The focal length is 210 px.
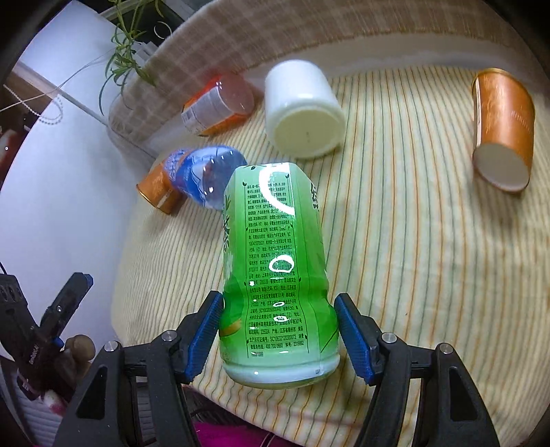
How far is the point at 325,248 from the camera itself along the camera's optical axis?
15.7 centimetres

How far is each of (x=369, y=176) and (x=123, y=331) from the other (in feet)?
1.470

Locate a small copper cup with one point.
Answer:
[504, 127]

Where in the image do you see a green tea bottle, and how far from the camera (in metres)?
(275,268), 0.098 metres

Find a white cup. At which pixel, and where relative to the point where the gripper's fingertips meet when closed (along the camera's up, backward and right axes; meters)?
[303,110], offset (0.134, -0.010, 0.019)

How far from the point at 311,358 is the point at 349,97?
0.863 ft

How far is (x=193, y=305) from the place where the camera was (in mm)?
208

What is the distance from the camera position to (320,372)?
0.251ft

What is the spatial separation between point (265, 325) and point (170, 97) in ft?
1.385

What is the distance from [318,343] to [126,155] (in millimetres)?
624

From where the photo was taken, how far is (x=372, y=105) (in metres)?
0.181

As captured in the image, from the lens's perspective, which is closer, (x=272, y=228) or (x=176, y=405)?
(x=176, y=405)

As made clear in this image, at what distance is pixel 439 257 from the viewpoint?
11.1 centimetres

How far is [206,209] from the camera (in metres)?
0.253

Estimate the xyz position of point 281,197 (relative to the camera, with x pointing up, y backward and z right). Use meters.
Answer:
(0.022, -0.113, 0.003)

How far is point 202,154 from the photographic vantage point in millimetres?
180

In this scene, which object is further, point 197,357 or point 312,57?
point 312,57

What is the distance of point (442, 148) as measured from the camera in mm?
129

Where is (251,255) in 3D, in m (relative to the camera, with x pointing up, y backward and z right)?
(-0.009, -0.101, -0.012)

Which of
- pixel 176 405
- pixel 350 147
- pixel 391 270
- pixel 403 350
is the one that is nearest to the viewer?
pixel 176 405
